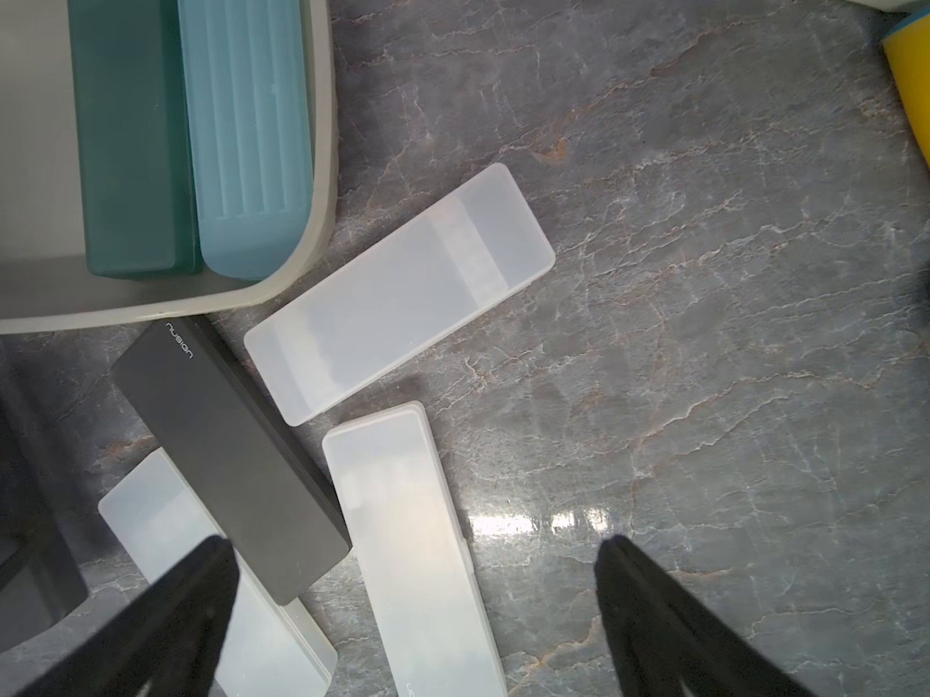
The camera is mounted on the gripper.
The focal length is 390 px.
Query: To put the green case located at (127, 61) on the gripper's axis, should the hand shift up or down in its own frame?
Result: up
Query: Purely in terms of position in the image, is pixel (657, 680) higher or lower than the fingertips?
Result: lower
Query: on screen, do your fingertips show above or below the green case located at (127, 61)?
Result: below
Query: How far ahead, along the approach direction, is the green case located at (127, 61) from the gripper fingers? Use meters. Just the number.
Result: 0.232
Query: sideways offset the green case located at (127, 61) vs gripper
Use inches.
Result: 7.2 to the left
